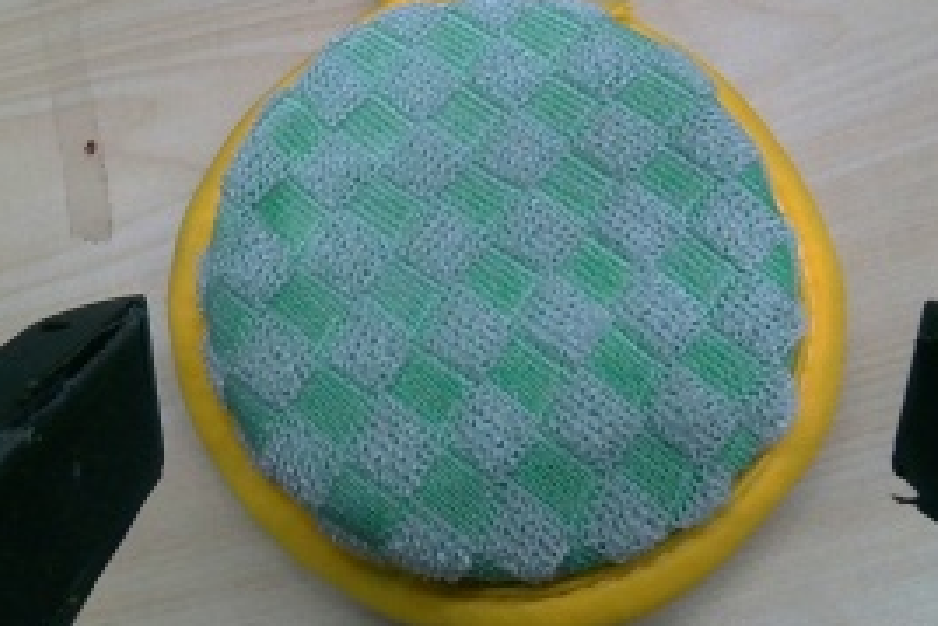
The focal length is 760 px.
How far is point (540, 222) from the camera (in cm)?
12.8
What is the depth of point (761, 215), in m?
0.127
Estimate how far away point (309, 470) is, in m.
0.120
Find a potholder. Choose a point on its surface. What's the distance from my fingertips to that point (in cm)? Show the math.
Where the fingertips would meet: pixel (527, 327), depth: about 11.2 cm
Potholder: pixel (505, 299), depth: about 12.5 cm
Ahead = object depth - fingertip depth = 12.5 - 11.2 = 1.3 cm
Right of the fingertips: about -0.2 cm
Down from the fingertips: about -0.4 cm
Total distance = sqrt(ahead^2 + right^2 + down^2) = sqrt(1.3^2 + (-0.2)^2 + (-0.4)^2) = 1.4 cm
